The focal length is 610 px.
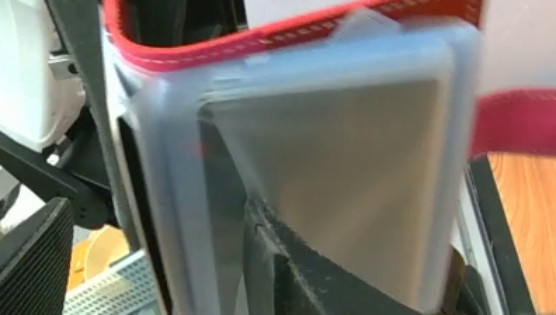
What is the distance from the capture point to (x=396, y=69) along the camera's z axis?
0.130 meters

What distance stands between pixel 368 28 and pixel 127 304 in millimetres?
800

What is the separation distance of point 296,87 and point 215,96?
0.018m

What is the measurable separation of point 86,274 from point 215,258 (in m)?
0.770

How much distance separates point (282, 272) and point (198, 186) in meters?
0.051

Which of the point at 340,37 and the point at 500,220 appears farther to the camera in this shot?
the point at 500,220

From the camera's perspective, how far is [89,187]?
46.1 centimetres

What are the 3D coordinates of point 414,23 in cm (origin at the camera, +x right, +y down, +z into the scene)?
(2.9, -2.9, 13.7)

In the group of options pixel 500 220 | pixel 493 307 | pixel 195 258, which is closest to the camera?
pixel 195 258

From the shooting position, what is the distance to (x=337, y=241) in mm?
159

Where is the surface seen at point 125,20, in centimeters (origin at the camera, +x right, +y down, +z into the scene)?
(-4.3, -3.9, 16.5)

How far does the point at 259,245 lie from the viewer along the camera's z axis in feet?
0.398

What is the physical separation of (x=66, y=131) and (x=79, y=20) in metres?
0.307

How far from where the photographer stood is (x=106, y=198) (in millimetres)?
459

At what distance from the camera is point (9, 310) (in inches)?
3.52

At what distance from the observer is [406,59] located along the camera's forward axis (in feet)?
0.427

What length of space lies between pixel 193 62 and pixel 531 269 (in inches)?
19.41

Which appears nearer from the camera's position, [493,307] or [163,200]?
[163,200]

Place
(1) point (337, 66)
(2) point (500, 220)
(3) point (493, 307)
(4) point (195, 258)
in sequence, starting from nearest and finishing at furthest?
(1) point (337, 66)
(4) point (195, 258)
(3) point (493, 307)
(2) point (500, 220)

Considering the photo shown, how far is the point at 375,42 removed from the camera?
13.3cm

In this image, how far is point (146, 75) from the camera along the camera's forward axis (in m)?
0.133

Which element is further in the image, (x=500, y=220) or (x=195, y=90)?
(x=500, y=220)

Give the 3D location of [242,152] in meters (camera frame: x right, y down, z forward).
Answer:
(-0.009, -0.001, 0.143)
